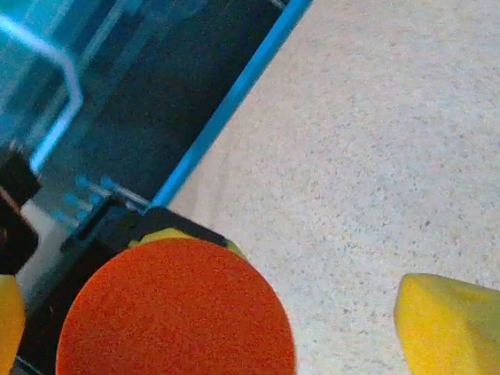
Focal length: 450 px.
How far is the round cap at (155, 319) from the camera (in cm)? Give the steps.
Physical size ≈ 4.5 cm
Edge pixels: (67, 319), (287, 319)
Size in the image = 287 − 67 = 220 px
Distance = focal length × physical size ÷ size in the image = 450 × 4.5 ÷ 220 = 9.2 cm
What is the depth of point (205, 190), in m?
0.68
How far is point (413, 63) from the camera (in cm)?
48.6
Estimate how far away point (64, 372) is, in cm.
8.7
